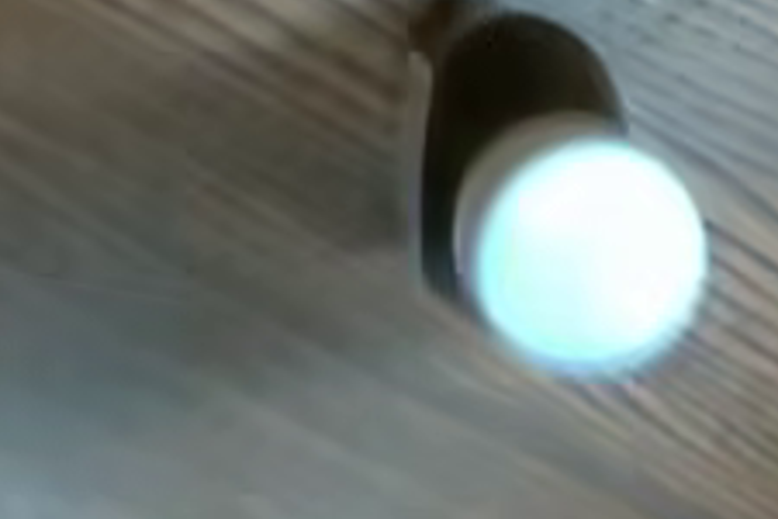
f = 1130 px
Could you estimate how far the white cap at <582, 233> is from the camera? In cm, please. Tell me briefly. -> The white cap at <582, 233> sits 13.3 centimeters from the camera.
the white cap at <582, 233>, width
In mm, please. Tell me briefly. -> The white cap at <582, 233> is approximately 32 millimeters in width.
